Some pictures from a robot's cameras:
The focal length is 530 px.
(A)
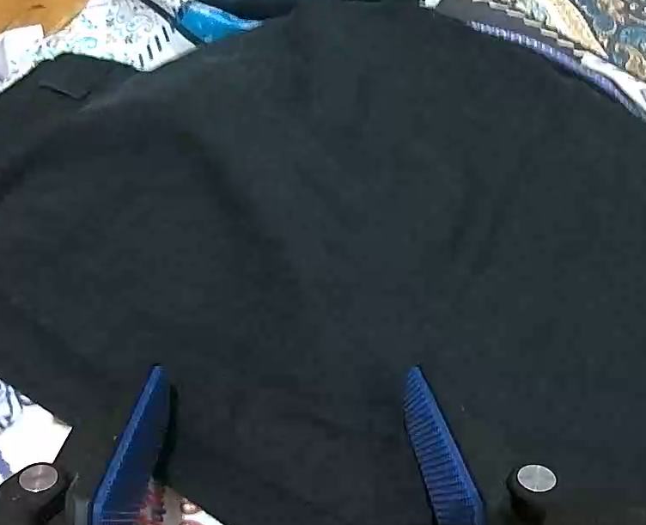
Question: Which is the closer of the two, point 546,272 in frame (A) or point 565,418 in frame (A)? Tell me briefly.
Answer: Going with point 565,418 in frame (A).

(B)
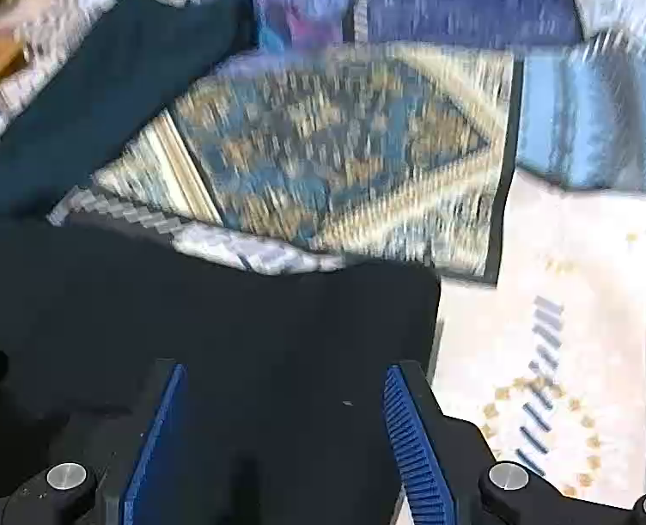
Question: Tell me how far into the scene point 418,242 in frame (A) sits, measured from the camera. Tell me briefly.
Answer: Somewhere near 6.3 in.

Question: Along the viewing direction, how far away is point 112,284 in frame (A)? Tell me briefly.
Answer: About 6.2 in.

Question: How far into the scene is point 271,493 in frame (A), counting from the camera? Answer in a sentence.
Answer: It's about 4.4 in away.

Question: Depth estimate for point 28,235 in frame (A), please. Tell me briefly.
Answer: Around 7.0 in.

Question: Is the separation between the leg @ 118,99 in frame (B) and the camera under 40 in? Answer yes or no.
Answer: Yes

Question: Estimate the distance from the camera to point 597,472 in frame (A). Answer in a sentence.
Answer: The depth is 4.4 in.

